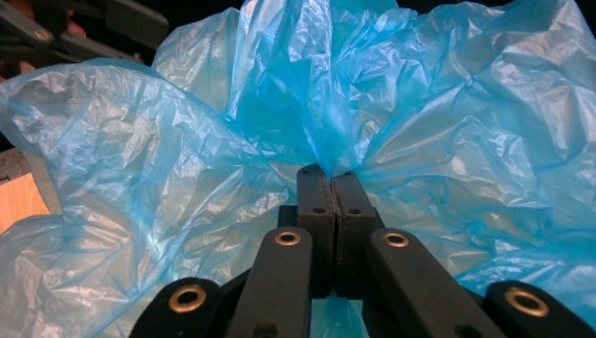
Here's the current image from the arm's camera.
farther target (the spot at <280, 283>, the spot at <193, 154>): the spot at <193, 154>
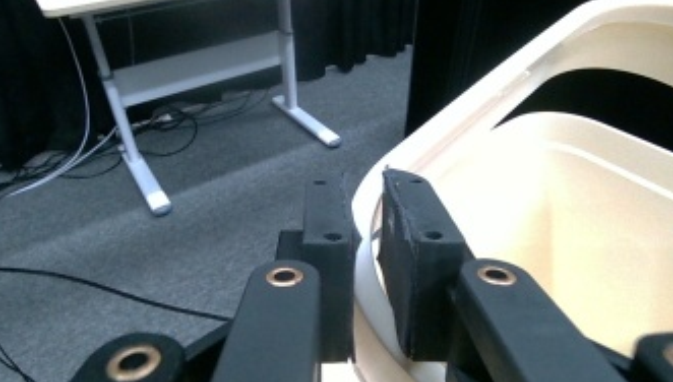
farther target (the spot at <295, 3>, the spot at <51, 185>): the spot at <295, 3>
